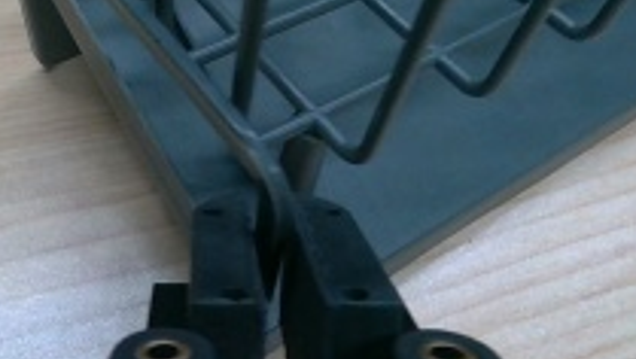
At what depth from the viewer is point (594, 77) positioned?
0.177 metres

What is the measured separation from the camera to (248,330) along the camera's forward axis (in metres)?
0.073

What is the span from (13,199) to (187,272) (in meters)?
0.043

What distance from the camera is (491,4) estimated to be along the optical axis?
0.590ft

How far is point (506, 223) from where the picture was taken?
0.539ft

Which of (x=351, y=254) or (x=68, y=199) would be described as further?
(x=68, y=199)

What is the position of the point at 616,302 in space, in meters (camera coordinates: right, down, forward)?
(0.065, 0.028, 0.158)

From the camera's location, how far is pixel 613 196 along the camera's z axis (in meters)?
0.175

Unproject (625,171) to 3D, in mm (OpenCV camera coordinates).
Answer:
(75, -1, 181)

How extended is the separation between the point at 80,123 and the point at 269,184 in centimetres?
8.4

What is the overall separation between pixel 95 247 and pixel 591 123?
11.7 centimetres

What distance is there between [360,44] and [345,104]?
27 mm

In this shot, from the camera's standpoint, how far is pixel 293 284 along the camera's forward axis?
0.091 metres

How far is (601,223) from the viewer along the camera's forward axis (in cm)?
17.0

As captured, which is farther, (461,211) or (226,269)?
(461,211)

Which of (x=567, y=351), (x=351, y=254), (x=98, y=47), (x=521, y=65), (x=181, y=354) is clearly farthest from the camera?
(x=521, y=65)

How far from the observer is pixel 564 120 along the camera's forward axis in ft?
0.542

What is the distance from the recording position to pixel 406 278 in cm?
14.9

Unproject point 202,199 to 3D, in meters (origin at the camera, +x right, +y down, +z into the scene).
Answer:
(-0.020, 0.003, 0.111)

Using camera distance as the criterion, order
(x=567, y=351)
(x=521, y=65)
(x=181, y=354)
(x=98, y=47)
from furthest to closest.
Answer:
(x=521, y=65)
(x=567, y=351)
(x=98, y=47)
(x=181, y=354)

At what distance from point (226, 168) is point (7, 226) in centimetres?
5.5

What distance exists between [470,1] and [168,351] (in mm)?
140

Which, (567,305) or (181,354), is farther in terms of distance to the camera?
(567,305)
